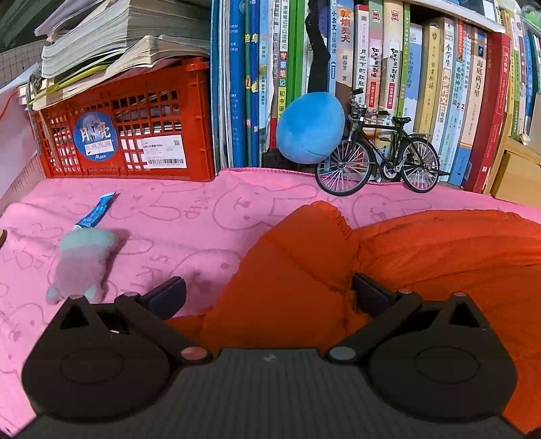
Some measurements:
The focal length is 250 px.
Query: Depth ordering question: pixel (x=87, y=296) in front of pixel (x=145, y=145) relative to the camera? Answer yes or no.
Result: yes
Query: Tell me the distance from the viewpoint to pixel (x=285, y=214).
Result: It's roughly 22 centimetres from the lens.
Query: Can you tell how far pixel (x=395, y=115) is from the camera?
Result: Maybe 25 centimetres.
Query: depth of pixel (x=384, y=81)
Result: Maybe 23 centimetres.
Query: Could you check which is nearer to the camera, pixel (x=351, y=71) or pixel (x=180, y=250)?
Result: Closer: pixel (x=180, y=250)
